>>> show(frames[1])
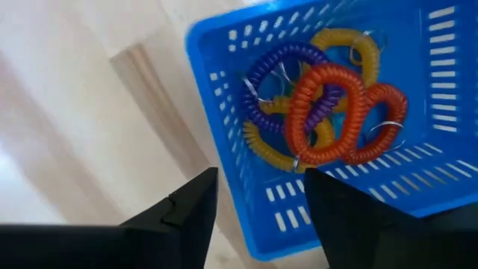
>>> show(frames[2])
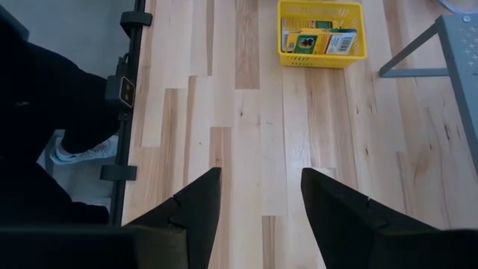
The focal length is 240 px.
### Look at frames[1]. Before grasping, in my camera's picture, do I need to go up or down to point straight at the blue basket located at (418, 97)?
up

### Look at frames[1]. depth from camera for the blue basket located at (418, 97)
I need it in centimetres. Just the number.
16

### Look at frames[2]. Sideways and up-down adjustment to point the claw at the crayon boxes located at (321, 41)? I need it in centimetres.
right by 13, then up by 6

